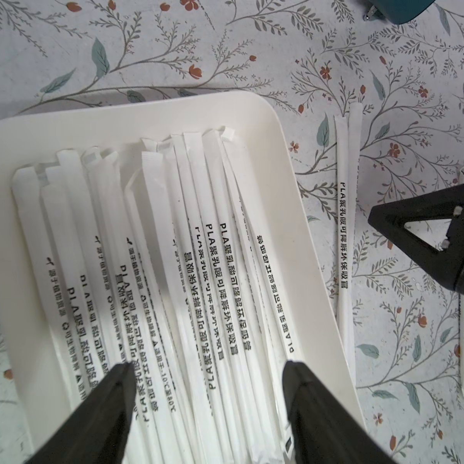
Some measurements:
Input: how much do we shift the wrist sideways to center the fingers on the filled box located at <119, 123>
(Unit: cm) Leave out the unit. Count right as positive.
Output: -6.3
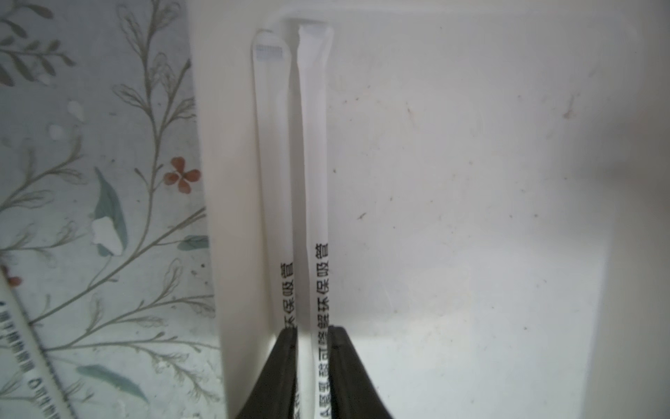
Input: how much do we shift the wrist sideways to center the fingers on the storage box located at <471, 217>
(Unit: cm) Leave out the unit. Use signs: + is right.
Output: +6.6
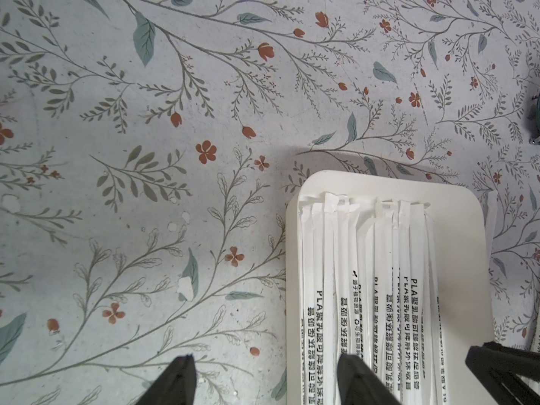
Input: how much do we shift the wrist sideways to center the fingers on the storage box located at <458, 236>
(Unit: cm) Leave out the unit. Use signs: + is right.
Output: +17.4
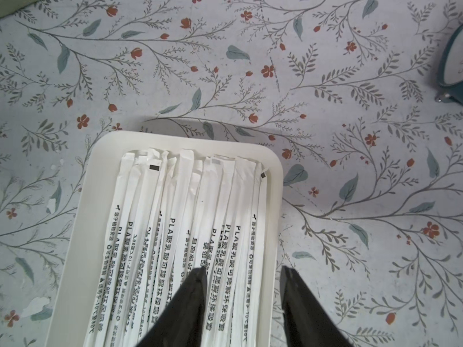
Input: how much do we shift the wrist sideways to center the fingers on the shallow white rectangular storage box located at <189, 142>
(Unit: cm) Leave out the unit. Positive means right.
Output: -5.9
